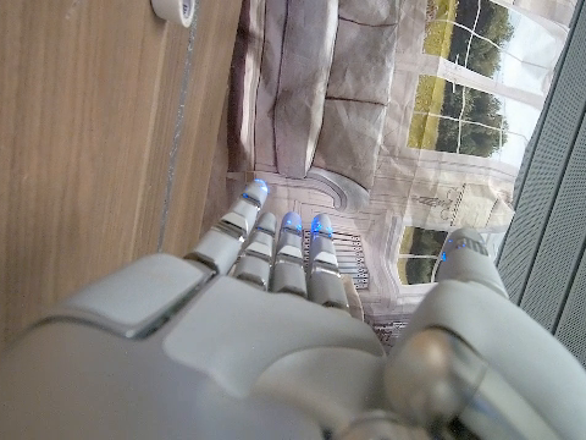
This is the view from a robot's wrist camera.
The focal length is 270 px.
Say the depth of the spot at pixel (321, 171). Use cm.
The spot at pixel (321, 171) sits about 69.8 centimeters away.
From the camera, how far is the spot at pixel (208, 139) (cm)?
It's about 56.4 centimeters away.
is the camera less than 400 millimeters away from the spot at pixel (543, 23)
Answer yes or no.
No.
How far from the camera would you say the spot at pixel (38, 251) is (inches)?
Looks like 7.5 inches.
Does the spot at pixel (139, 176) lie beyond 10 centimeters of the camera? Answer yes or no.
Yes.
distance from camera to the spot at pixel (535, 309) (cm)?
I'd say 120.7 centimeters.
